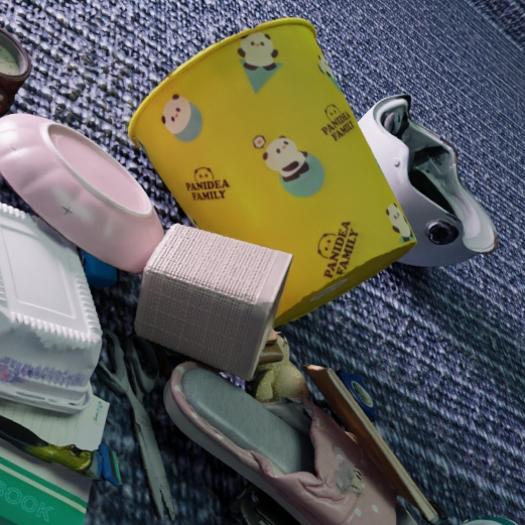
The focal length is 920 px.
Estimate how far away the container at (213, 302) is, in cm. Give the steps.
Opposite edges: (141, 275), (277, 314)
Actual span ≈ 12.0 cm
Span in the image = √((277 - 141)² + (314 - 275)²) = 141 px
Distance from the camera = focal length × actual span / span in the image = 920 × 12.0 / 141 = 78.3 cm
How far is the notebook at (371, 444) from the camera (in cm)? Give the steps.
Opposite edges: (313, 364), (430, 523)
Actual span ≈ 18.4 cm
Span in the image = √((430 - 313)² + (523 - 364)²) = 197 px
Distance from the camera = focal length × actual span / span in the image = 920 × 18.4 / 197 = 85.9 cm
